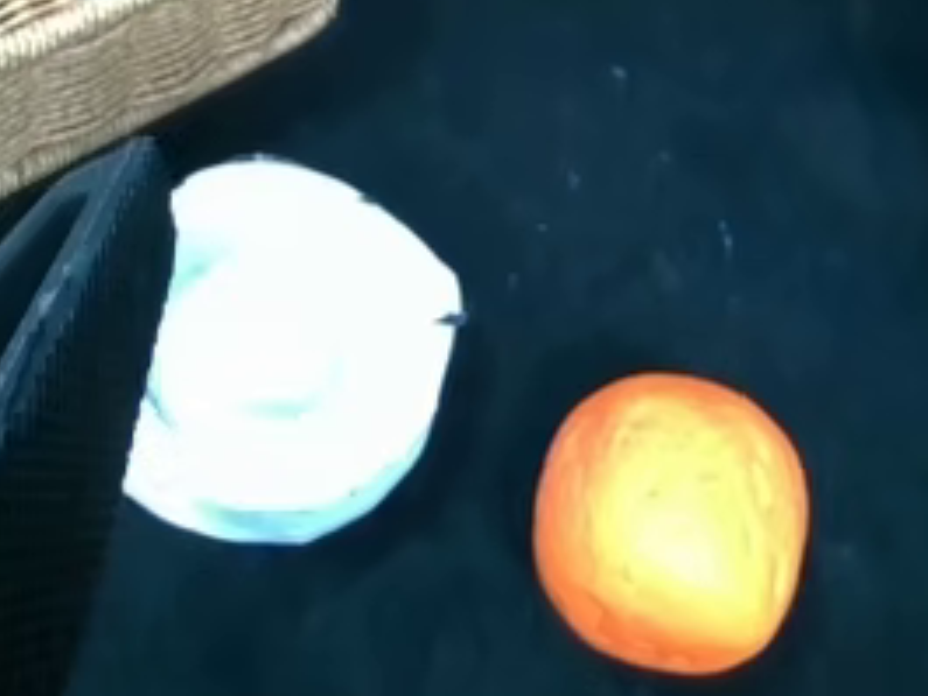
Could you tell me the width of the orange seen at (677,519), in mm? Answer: A gripper closing on the orange seen at (677,519) needs an opening of about 68 millimeters.
